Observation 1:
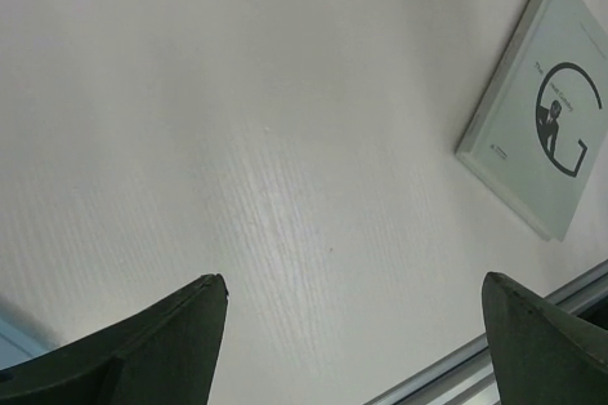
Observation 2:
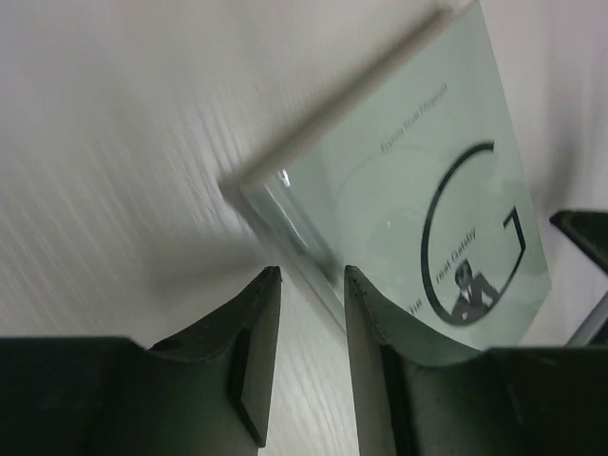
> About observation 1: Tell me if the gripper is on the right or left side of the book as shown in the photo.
left
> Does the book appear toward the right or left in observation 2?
right
